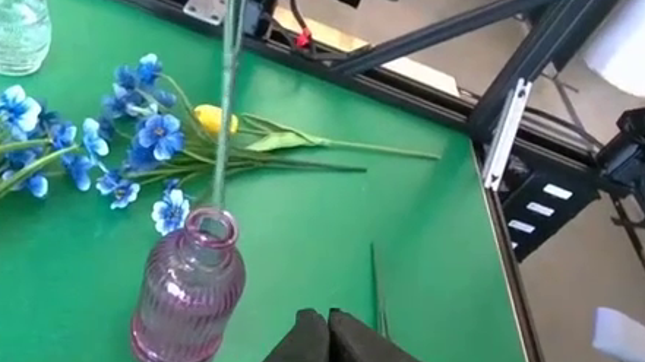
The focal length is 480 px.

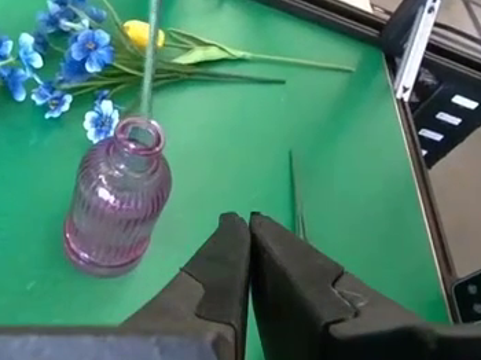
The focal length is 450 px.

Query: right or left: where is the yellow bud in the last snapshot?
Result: Left
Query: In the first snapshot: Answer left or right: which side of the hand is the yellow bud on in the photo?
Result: Left
